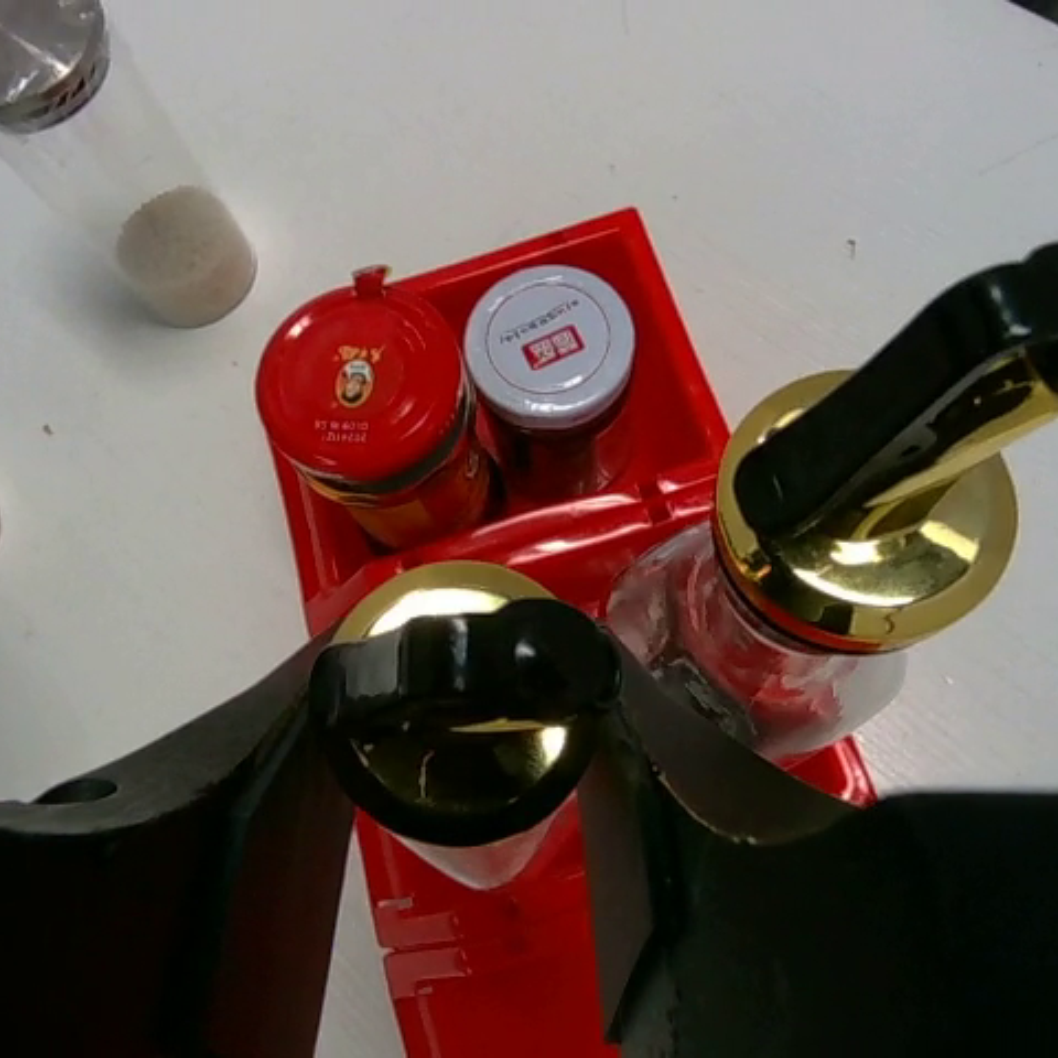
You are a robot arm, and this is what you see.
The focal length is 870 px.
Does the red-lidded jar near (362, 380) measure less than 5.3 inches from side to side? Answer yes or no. Yes.
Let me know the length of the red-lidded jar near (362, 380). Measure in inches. 3.7 inches.
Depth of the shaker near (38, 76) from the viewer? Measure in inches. 11.7 inches.
